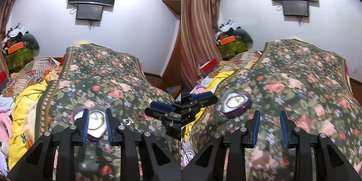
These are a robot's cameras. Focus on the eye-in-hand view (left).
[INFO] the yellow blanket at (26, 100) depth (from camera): 31.4 centimeters
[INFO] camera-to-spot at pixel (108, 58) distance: 71.1 centimeters
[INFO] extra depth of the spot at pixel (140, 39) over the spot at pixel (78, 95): 92.8 centimeters
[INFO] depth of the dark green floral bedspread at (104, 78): 39.3 centimeters
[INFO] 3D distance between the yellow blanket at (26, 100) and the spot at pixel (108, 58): 68.7 centimeters
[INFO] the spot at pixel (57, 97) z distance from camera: 28.0 centimeters
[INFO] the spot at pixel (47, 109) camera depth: 24.4 centimeters
